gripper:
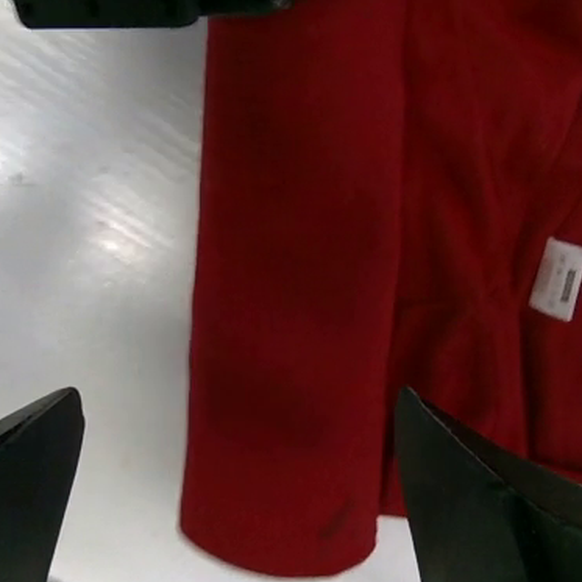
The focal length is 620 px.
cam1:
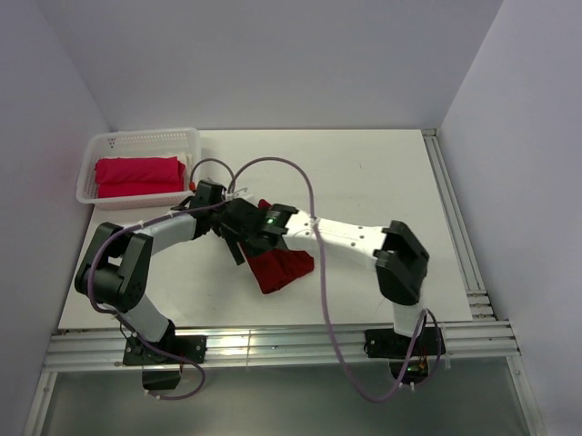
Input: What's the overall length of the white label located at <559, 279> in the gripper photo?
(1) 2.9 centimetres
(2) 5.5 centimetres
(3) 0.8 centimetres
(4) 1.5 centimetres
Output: 1
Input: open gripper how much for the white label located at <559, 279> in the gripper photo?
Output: 1.7 centimetres.
